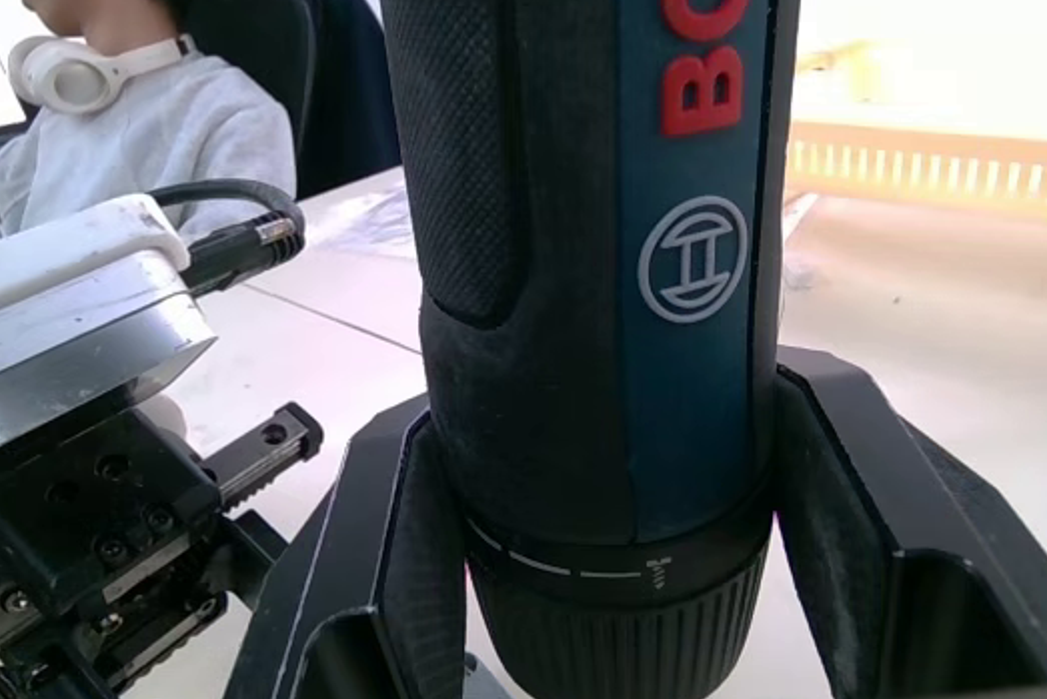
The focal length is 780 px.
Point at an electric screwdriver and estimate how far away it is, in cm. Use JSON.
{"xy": [593, 29], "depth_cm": 5.8}
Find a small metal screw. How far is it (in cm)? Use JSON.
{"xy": [15, 599], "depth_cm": 14.6}
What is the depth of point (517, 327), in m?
0.068
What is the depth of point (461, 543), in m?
0.090
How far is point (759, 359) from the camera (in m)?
0.074
